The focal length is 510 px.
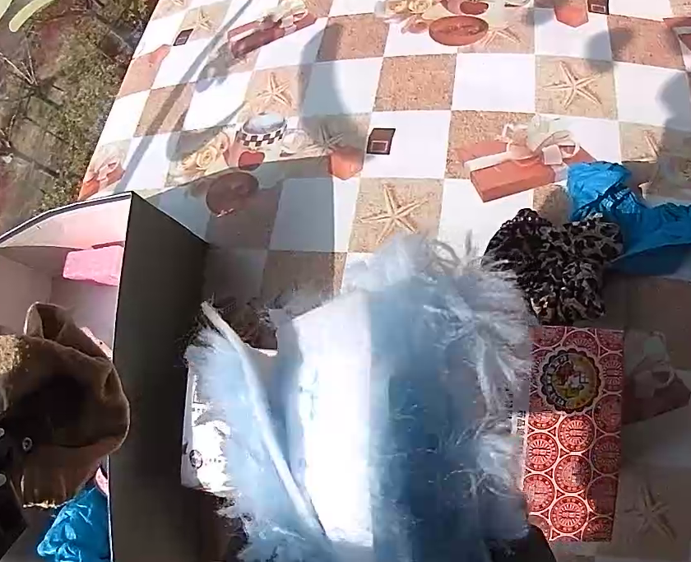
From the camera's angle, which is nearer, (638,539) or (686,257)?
(638,539)

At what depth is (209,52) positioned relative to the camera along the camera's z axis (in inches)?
19.83

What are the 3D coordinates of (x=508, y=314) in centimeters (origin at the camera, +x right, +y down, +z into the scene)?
(3.3, 0.6, 9.8)

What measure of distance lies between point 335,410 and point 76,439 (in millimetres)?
144

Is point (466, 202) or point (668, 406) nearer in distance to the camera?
point (668, 406)

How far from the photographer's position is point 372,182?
15.28 inches

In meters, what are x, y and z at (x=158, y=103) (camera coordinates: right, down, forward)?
(-0.204, -0.197, 0.504)

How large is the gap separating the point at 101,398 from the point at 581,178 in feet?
1.034

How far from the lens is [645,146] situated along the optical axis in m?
0.327

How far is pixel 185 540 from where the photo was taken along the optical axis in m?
0.328

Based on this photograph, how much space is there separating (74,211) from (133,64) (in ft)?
0.918

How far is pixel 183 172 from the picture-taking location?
0.459 m

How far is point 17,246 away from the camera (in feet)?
1.327

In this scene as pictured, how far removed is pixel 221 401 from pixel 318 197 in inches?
12.28

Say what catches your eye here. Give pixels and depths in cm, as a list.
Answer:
- bright blue glove (665, 234): 27.8 cm
- leopard-print scrunchie (558, 267): 29.5 cm
- bench (549, 77): 36.8 cm
- red patterned carton (574, 439): 15.5 cm

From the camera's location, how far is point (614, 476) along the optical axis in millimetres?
148

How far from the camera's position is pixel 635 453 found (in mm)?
269

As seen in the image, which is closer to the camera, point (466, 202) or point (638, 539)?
point (638, 539)
